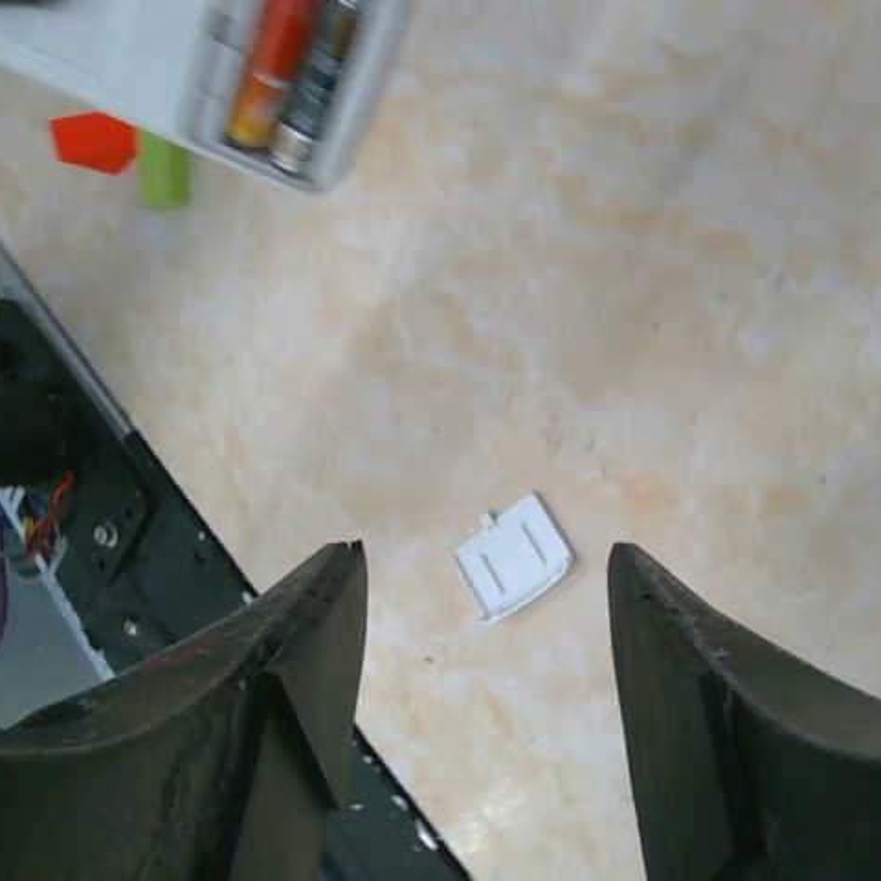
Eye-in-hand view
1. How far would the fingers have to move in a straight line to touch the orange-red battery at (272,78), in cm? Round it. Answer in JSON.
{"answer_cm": 11}
